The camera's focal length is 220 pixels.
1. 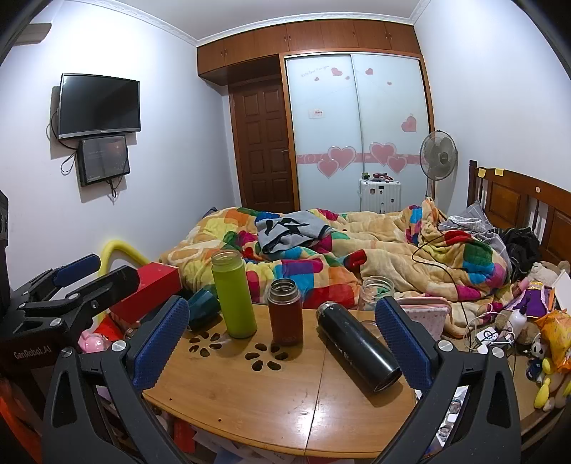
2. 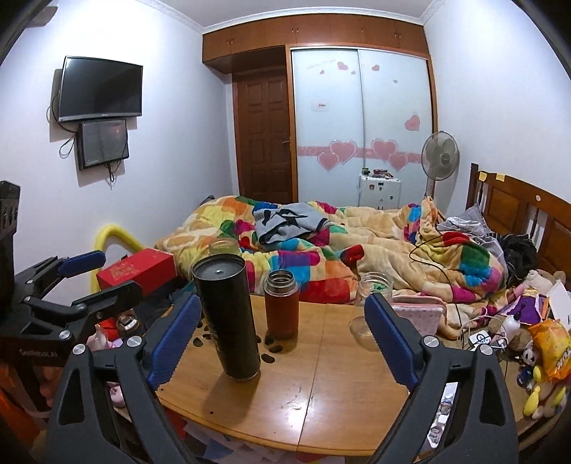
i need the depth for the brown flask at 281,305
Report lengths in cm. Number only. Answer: 36.1
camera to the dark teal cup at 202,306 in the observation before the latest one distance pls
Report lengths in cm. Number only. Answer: 44.8
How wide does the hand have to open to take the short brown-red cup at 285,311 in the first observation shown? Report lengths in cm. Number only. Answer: 5.8
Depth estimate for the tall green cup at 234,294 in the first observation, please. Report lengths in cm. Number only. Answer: 38.7
